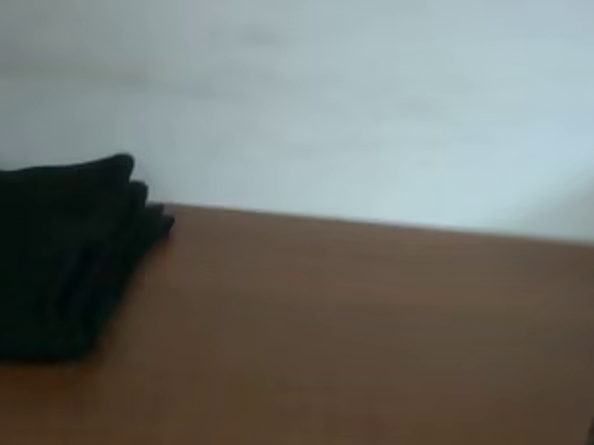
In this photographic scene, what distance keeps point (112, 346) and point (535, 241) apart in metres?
0.43

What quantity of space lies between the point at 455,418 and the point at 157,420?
18.7cm

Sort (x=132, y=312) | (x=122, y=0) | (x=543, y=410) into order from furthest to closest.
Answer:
(x=122, y=0), (x=132, y=312), (x=543, y=410)

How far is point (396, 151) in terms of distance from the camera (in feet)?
2.07

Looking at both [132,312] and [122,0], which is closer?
[132,312]

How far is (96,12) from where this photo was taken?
1.927 ft

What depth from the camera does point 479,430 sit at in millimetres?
405

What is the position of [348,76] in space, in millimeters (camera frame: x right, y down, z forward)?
(48, -136, 604)

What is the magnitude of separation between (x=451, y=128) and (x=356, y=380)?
289 mm

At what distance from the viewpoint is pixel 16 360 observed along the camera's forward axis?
42.1 centimetres

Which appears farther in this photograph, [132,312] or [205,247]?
[205,247]

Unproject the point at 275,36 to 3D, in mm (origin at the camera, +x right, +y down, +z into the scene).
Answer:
(-21, -170, 591)

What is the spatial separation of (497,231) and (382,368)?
27.2 centimetres

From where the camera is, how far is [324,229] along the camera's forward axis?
0.64 m

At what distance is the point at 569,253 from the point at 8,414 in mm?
523

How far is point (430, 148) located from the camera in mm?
630

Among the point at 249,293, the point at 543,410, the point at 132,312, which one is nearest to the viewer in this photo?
the point at 543,410

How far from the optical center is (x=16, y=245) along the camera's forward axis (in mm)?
467

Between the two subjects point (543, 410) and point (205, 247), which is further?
point (205, 247)

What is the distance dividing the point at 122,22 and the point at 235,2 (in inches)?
4.22

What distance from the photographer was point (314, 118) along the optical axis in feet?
2.04

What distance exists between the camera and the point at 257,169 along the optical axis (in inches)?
25.38

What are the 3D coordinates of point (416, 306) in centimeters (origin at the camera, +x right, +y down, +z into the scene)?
(9.6, 6.9, 52.7)
